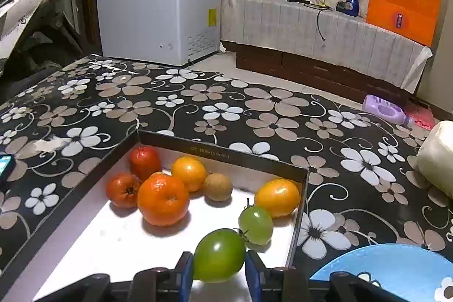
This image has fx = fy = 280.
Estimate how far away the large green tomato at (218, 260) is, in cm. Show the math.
True span: about 2.8 cm
Edges: (218, 282), (220, 229)
Span in the image = sqrt((220 - 218)^2 + (282 - 229)^2) = 53 px
Distance from the camera = focal length * true span / span in the image = 280 * 2.8 / 53 = 14.8 cm
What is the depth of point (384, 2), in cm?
102.6
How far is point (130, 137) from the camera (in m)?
0.26
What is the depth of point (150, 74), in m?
0.49
